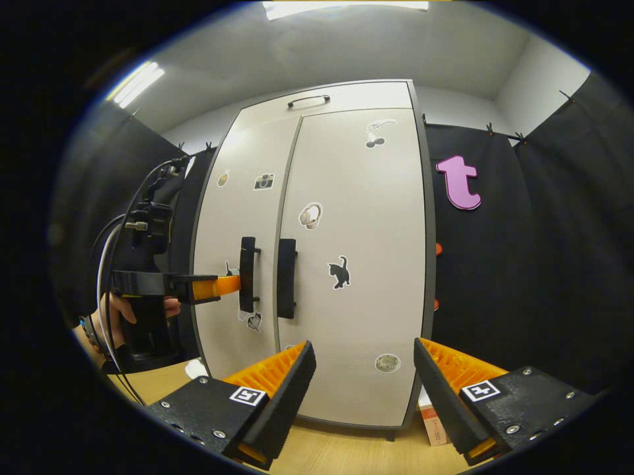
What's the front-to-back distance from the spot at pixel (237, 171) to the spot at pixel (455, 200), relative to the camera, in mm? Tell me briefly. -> by 249 millimeters
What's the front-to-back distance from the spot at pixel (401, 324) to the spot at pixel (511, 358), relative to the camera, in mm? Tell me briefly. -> by 145 millimeters
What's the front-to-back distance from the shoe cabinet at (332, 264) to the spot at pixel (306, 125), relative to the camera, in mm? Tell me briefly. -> by 91 millimeters
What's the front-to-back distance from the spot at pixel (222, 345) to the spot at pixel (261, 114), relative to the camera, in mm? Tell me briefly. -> by 108 millimeters
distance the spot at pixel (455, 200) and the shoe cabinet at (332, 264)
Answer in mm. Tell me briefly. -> I'd say 687 millimeters.
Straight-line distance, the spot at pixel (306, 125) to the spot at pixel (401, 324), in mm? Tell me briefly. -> Roughly 494 millimeters in a straight line.
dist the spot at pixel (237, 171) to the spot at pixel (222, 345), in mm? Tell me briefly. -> approx 458 millimeters
